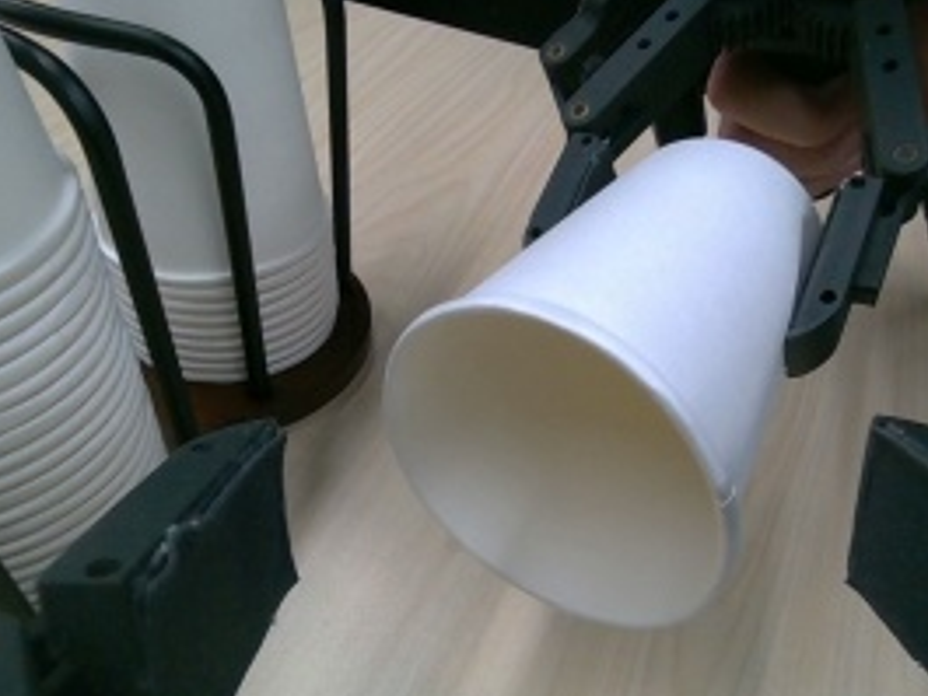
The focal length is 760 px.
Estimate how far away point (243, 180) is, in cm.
21.4
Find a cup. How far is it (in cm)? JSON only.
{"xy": [583, 382], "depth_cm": 11.8}
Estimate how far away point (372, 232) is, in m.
0.346
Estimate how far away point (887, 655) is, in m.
0.223
